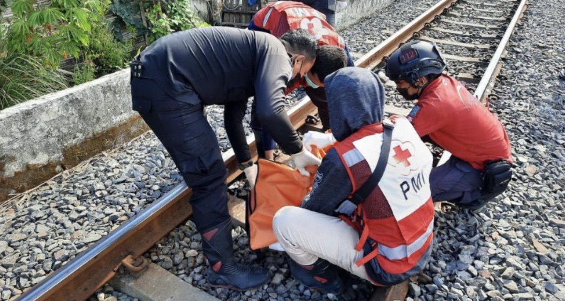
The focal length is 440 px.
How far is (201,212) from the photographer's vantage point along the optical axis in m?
2.92

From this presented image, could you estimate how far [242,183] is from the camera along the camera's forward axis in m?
3.89

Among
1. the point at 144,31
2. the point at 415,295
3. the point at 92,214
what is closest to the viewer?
the point at 415,295

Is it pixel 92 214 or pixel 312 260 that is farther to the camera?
pixel 92 214

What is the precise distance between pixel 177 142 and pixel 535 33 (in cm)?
805

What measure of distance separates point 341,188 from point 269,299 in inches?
38.2

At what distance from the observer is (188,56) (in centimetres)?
264

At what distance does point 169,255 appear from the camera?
3.15m

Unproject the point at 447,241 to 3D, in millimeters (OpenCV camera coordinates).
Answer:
(1216, 672, 3248)

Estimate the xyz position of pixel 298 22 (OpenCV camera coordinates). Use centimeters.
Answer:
(14, -112, 387)

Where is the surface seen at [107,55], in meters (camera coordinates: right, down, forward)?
(-2.26, -1.23, 5.69)

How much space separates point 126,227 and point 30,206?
46.6 inches

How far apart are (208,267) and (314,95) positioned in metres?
1.91

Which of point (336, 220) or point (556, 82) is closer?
point (336, 220)

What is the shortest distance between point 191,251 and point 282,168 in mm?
907

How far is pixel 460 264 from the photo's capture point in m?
3.05

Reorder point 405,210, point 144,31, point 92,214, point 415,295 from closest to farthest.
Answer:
1. point 405,210
2. point 415,295
3. point 92,214
4. point 144,31

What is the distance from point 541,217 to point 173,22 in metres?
5.77

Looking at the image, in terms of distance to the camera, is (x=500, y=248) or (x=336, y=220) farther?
(x=500, y=248)

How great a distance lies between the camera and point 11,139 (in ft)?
12.4

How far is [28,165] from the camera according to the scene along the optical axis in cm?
392

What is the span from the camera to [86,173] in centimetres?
408

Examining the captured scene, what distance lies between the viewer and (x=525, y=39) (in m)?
7.85
